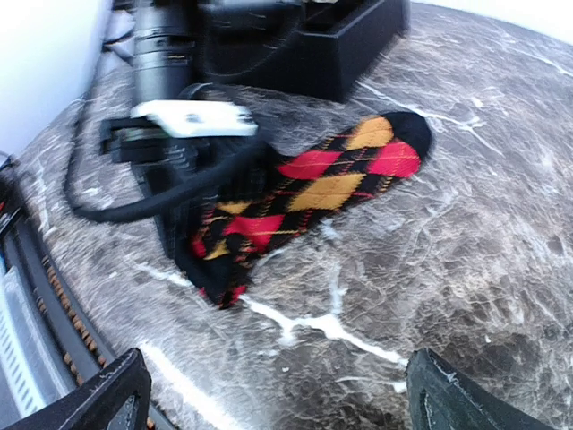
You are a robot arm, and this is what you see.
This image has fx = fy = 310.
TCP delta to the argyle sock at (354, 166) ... 5.8 centimeters to the right, 2.2 centimeters up, 16.3 centimeters forward
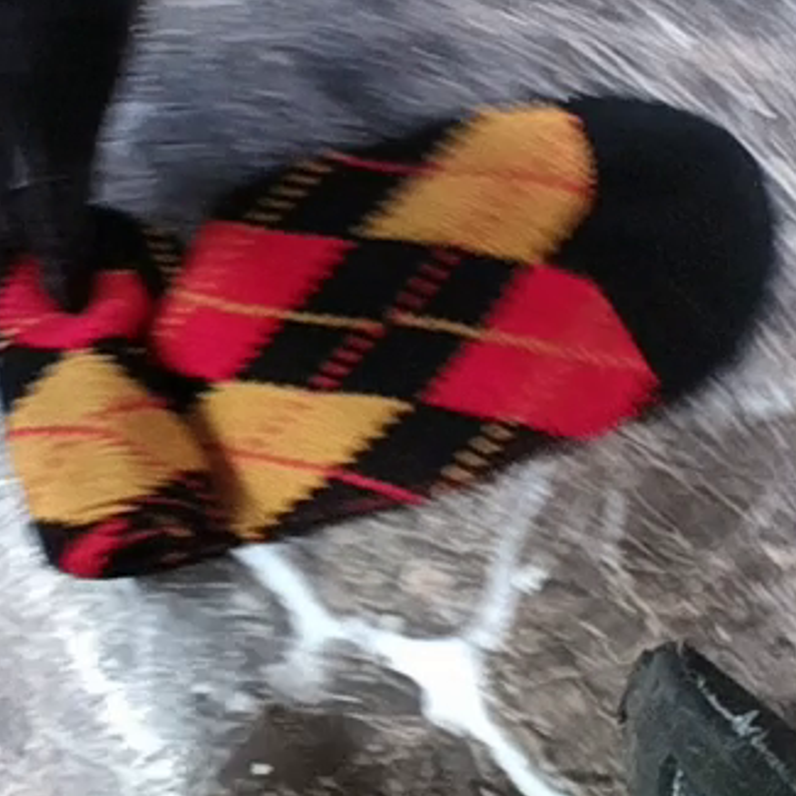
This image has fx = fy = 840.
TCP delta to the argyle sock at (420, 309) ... 2.6 centimeters to the right, 1.2 centimeters up, 8.2 centimeters forward
